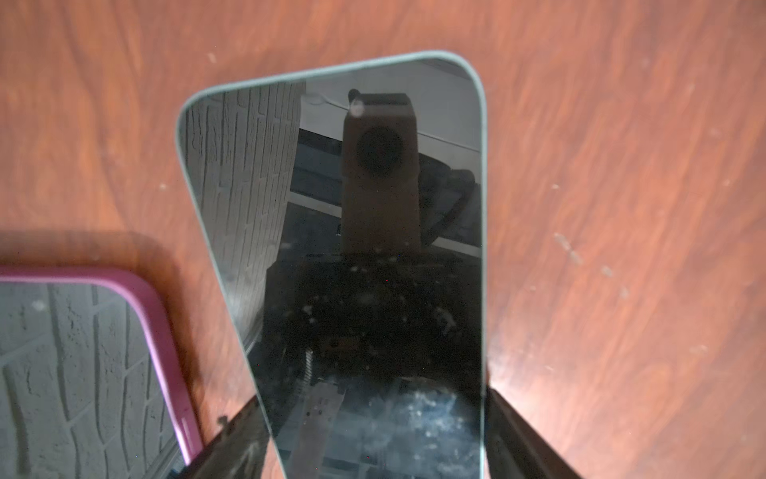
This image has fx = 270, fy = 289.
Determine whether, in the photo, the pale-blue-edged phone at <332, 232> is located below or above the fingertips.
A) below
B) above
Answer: B
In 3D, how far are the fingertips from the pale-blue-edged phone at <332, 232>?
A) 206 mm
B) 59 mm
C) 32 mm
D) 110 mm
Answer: B
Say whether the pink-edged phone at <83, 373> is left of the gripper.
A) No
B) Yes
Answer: B
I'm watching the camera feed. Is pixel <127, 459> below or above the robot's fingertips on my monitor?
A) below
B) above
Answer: A
